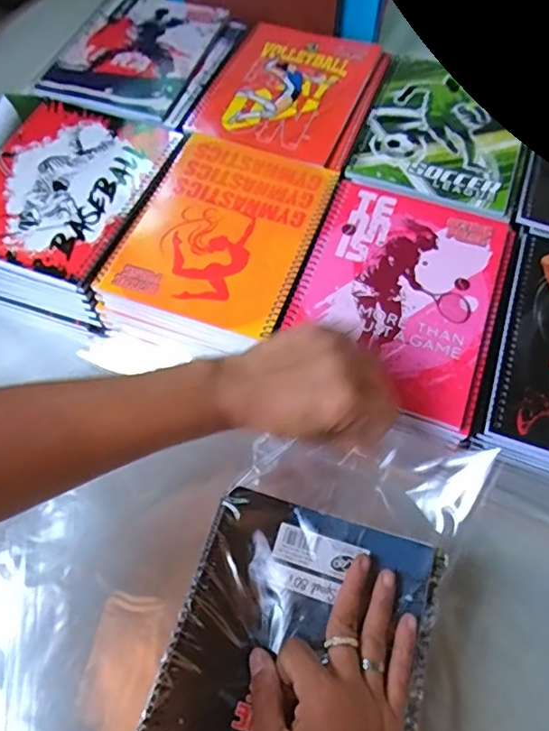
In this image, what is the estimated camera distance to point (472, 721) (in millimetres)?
372

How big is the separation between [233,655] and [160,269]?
292 millimetres

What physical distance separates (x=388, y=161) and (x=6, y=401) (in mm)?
396

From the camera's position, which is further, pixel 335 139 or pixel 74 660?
pixel 335 139

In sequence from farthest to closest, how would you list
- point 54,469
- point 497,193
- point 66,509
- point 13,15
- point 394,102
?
point 13,15, point 394,102, point 497,193, point 66,509, point 54,469

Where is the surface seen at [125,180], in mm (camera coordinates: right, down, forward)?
(-138, -170, 489)

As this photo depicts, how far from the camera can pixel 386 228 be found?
455mm

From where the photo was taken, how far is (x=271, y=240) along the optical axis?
1.502ft

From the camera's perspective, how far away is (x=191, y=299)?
1.395ft

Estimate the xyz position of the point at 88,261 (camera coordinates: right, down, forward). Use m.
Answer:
(-0.157, -0.088, 0.446)

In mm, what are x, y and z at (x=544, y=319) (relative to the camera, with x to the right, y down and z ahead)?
(211, -36, 420)

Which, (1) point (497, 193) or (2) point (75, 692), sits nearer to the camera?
(2) point (75, 692)

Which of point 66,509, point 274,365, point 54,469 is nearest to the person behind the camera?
point 54,469

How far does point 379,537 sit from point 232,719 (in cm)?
14.5

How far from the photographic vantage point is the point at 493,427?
1.236ft

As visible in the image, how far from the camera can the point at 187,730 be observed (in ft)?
1.040

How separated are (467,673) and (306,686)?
0.161m

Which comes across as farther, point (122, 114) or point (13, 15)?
point (13, 15)

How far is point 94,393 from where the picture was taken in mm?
302

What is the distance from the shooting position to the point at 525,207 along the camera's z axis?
1.559ft

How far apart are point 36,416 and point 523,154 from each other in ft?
1.583

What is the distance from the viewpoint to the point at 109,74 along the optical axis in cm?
56.2

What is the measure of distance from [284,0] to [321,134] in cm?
31.6
